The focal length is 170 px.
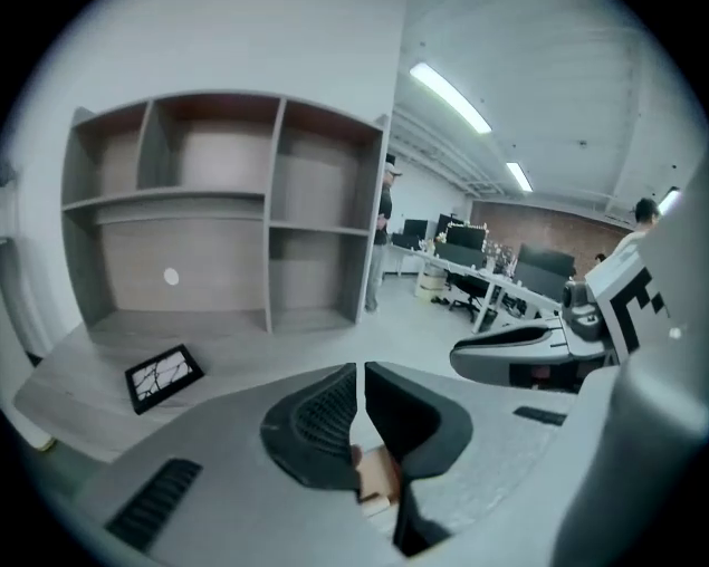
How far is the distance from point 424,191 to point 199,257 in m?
4.23

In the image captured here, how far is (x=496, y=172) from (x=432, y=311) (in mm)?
3377

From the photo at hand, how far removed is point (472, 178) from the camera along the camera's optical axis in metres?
3.20

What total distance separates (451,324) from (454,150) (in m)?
3.06

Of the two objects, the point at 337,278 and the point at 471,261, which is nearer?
the point at 337,278

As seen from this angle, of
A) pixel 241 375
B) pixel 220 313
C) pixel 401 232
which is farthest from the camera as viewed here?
pixel 401 232

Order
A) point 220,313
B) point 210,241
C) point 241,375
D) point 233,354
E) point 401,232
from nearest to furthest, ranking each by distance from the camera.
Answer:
point 241,375, point 233,354, point 210,241, point 220,313, point 401,232

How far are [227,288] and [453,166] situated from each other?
4.53 metres

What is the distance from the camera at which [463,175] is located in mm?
3268

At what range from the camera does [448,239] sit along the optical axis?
7.543ft

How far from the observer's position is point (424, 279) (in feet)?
9.00

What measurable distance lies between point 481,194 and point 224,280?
5.73m

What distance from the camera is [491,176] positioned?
2830 millimetres

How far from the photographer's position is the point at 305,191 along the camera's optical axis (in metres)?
0.44

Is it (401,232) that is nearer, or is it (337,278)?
(337,278)

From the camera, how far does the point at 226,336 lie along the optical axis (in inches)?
14.20

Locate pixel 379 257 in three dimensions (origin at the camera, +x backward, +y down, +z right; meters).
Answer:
(-1.832, -0.289, 0.270)

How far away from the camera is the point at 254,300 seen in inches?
19.33

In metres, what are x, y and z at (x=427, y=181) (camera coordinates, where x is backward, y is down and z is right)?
(-3.381, -2.370, 1.680)

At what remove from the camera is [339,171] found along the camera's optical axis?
1.500 ft

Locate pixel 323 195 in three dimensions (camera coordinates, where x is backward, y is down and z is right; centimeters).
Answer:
(-46.7, -26.3, -9.4)

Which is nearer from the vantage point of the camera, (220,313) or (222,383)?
(222,383)

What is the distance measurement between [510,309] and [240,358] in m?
3.99
